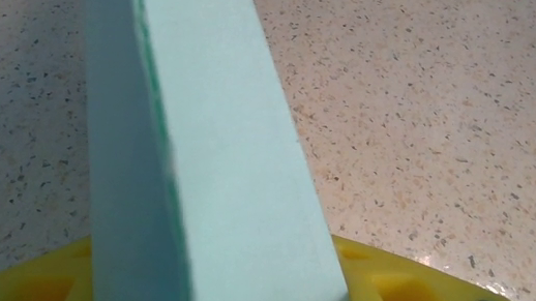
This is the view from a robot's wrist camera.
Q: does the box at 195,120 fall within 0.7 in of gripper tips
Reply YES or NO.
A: NO.
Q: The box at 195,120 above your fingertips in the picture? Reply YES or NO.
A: YES.
